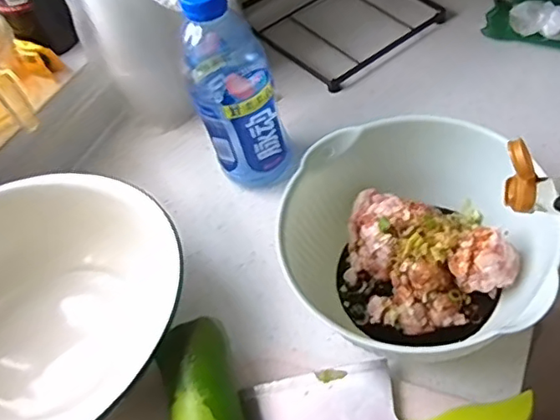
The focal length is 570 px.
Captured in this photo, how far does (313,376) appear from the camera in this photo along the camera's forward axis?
543 millimetres

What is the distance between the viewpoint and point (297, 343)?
1.894 feet

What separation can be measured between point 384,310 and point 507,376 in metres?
0.132

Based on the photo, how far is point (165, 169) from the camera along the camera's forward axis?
0.765 meters

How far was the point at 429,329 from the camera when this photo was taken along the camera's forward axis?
537 millimetres

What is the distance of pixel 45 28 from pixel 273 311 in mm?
447

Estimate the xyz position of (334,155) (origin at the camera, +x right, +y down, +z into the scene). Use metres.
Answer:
(0.059, -0.056, 0.584)

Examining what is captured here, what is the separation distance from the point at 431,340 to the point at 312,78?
40.5 cm

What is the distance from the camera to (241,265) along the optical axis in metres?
0.653

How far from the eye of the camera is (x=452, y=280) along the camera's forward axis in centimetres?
54.8

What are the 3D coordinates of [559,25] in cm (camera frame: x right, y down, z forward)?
(38.2, -25.3, 71.3)

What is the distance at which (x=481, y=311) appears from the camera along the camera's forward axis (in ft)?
1.780

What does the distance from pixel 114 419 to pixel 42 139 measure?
34.0cm

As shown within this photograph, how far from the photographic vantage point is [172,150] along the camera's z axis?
780 millimetres

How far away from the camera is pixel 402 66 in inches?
30.85

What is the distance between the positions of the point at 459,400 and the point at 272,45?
21.53 inches

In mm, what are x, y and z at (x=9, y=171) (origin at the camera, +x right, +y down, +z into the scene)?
(-283, -45, 710)

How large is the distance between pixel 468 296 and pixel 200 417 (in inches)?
10.41
